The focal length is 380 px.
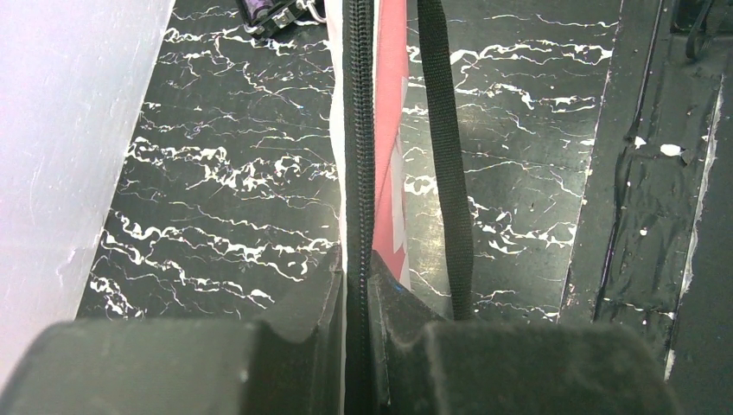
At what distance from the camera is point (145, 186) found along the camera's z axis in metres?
0.624

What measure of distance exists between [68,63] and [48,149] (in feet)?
0.431

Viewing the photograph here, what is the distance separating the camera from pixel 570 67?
43.0cm

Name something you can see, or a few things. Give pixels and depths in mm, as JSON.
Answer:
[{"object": "black strap", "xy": [449, 173], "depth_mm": 238}]

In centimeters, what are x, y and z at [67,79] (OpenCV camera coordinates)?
(-43.9, -19.9, 55.7)

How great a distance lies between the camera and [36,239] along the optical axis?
561 mm

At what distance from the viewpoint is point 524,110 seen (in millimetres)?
440

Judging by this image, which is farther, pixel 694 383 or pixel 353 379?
pixel 694 383

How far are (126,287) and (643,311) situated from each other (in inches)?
27.64

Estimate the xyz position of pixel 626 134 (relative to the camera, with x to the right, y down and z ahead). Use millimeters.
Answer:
(290, -84, 403)

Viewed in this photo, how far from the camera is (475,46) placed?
1.551 feet

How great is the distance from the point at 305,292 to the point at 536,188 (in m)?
0.393

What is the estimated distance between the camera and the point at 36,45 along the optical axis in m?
0.517

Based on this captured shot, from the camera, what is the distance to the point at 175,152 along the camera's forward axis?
0.614 m

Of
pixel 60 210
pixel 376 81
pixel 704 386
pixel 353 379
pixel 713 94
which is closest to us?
pixel 353 379

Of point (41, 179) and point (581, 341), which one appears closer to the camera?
point (581, 341)

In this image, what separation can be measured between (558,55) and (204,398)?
0.515 m

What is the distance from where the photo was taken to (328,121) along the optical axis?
52.6cm
